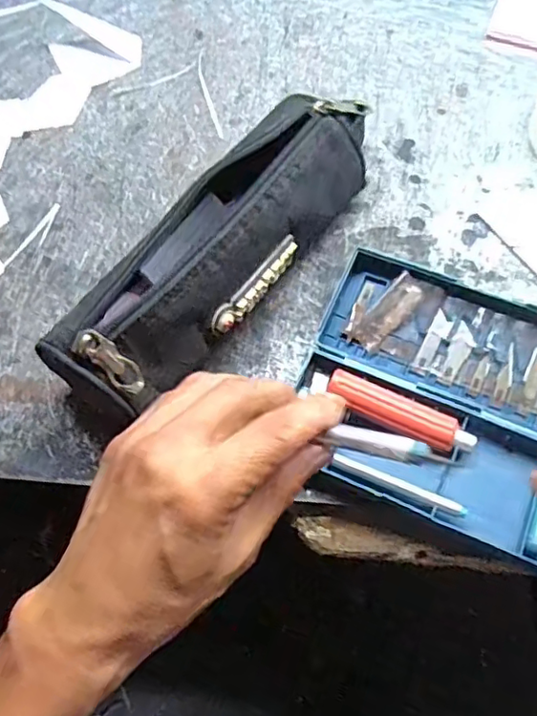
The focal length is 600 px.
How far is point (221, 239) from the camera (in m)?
0.309
